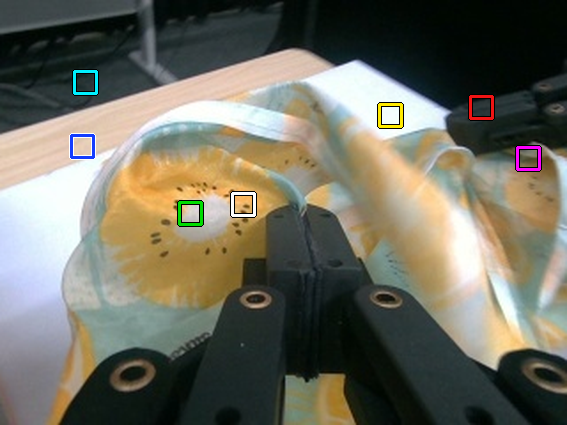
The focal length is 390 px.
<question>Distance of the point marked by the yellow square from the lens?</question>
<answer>44.1cm</answer>
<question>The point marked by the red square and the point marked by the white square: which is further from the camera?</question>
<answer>the point marked by the red square</answer>
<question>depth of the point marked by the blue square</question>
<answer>35.3cm</answer>
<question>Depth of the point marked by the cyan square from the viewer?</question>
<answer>168.2cm</answer>
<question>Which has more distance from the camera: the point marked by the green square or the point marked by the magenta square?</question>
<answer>the point marked by the magenta square</answer>
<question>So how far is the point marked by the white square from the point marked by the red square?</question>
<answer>15.4cm</answer>
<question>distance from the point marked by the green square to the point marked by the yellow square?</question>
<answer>36.9cm</answer>
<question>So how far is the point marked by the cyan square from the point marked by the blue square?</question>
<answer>159.1cm</answer>
